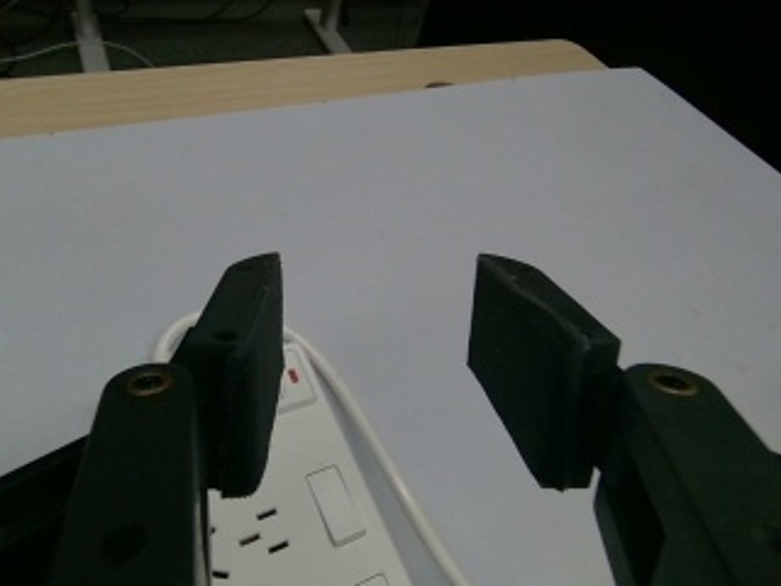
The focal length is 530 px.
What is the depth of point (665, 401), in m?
0.07
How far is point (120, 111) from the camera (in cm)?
39.7
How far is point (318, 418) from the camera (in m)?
0.23
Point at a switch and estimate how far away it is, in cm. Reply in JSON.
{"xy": [340, 513], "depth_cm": 20.9}
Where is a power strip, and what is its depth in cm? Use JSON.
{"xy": [301, 533], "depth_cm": 20.3}
